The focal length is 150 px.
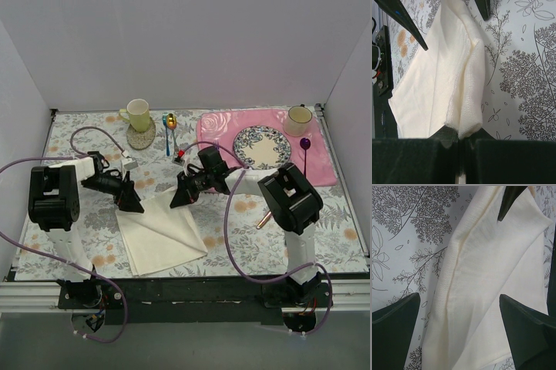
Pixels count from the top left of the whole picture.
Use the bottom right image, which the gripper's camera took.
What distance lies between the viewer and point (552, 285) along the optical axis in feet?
1.09

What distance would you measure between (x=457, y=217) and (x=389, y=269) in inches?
4.17

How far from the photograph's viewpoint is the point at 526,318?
0.09 metres

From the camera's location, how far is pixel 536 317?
0.290 ft

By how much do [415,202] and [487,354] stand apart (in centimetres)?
20.8

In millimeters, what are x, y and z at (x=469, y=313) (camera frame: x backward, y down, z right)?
(-178, 42, 6)

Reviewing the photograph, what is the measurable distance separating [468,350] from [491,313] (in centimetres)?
5.9

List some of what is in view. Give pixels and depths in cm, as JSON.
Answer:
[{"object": "cloth", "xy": [494, 262], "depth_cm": 20.9}]

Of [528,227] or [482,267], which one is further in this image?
[528,227]

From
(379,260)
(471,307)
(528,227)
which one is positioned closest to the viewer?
(379,260)

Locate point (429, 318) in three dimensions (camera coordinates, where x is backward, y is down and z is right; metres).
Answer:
(-0.158, 0.043, -0.037)

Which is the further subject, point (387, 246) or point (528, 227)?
point (528, 227)

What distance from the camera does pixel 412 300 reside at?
127mm

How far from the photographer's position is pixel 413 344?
0.15m

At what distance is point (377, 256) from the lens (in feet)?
0.44

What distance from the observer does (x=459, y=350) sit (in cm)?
16.8

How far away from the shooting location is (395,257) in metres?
0.14

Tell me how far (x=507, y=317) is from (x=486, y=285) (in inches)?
2.91
